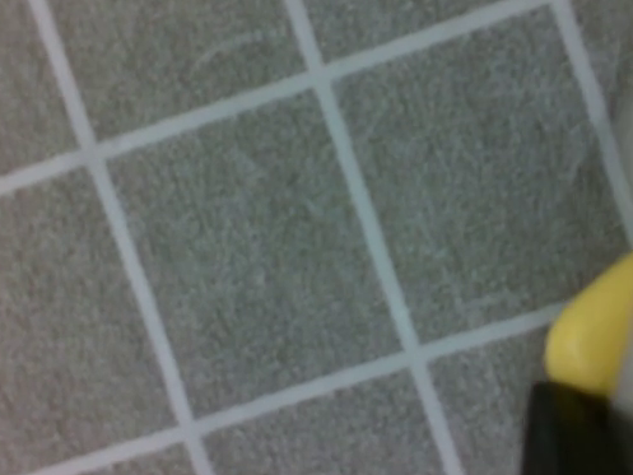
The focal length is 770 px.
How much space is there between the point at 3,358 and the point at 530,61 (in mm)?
102

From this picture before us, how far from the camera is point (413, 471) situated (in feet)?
0.434

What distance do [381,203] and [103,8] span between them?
0.056 metres

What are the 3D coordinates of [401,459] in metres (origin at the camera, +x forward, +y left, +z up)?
(0.132, -0.015, -0.038)

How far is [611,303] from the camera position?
117 mm

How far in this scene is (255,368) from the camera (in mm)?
132

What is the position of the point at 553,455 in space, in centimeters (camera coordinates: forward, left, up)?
(9.7, -3.0, -2.7)

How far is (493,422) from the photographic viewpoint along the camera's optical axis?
13.1 centimetres

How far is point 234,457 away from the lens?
134 millimetres

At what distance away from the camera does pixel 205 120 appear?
0.427ft

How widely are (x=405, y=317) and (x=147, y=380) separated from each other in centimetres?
4.6

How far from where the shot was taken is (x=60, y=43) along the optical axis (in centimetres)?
13.0

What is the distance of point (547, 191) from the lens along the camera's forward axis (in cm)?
12.8

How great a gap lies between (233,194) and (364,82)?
29mm

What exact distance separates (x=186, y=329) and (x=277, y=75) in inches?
1.80

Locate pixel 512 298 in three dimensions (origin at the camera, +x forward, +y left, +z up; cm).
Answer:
(12.9, -3.3, -1.0)

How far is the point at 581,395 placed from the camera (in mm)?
110
